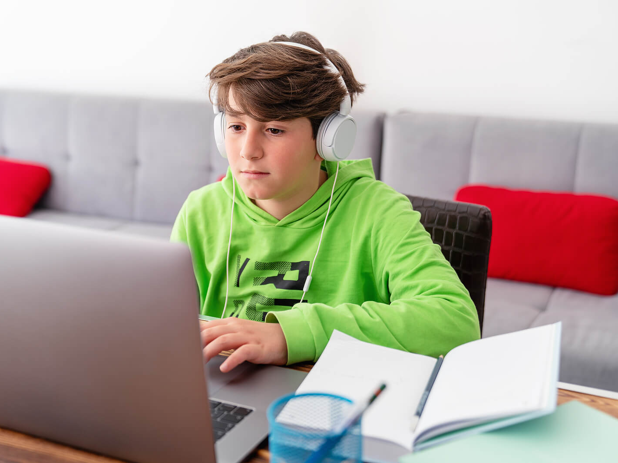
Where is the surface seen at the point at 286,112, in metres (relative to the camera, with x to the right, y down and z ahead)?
(-0.04, -0.21, 1.04)

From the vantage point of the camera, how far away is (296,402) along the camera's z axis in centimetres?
59

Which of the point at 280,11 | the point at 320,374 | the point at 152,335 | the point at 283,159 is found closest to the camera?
the point at 152,335

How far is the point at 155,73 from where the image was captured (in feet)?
9.20

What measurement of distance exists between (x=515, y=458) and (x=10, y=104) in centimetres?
282

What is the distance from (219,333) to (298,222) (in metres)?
0.43

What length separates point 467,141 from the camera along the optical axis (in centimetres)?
215

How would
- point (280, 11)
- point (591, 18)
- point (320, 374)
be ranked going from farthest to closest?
point (280, 11) → point (591, 18) → point (320, 374)

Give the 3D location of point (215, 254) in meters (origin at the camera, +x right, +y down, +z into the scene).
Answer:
(-0.19, 0.05, 1.22)

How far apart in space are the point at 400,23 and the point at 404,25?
0.02 metres

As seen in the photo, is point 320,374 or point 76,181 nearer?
point 320,374

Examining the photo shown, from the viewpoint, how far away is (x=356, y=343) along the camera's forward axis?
799 mm

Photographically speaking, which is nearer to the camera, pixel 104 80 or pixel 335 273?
pixel 335 273

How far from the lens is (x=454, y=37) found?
2.31 m

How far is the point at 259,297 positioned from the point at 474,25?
162 centimetres

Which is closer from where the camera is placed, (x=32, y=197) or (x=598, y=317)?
(x=598, y=317)

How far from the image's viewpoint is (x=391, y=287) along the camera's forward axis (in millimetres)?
1050

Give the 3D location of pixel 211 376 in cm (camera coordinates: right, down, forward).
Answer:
(-12, 18, 74)

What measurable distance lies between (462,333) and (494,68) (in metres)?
1.68

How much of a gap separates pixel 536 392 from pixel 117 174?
2.32 meters

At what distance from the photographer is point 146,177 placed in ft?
8.43

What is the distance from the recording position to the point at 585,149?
2.02m

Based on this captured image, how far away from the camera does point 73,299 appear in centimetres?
52
